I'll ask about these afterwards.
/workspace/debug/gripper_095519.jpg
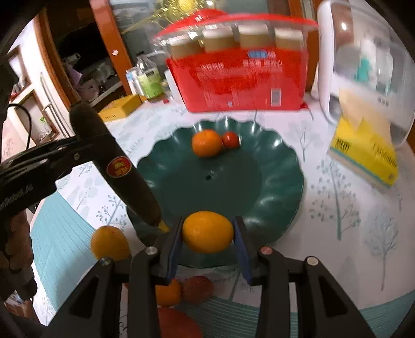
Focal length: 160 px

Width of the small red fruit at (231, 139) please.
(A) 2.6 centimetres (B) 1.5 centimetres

A

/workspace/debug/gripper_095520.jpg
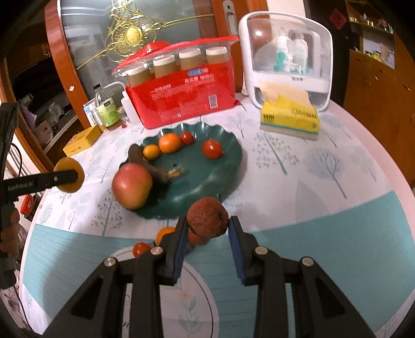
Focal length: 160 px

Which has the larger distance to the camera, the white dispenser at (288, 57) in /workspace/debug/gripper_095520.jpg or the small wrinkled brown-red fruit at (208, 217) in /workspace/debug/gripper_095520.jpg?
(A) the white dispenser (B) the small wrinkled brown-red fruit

A

